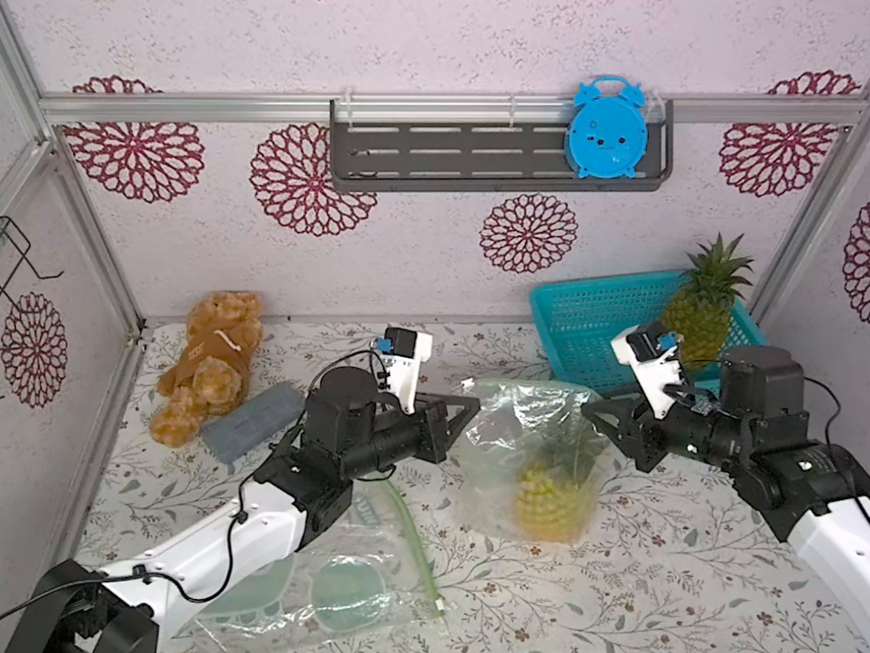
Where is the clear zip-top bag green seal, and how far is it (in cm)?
(377, 571), 91.8 cm
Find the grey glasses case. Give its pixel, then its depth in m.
(237, 432), 1.038 m
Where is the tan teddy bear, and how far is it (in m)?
(207, 380), 0.946 m
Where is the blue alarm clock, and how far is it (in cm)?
(607, 128), 90.4 cm
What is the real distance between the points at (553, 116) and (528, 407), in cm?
47.7
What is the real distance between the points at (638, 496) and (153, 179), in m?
0.910
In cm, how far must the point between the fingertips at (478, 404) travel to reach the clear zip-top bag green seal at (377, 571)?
30.1
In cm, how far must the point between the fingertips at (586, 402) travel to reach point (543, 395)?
4.9
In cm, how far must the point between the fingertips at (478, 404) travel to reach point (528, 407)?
5.8
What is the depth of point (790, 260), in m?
1.144
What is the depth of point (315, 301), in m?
1.258
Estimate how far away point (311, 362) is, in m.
1.178
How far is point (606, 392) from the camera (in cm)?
74.4
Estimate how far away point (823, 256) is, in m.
1.101
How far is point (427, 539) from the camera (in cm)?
95.8
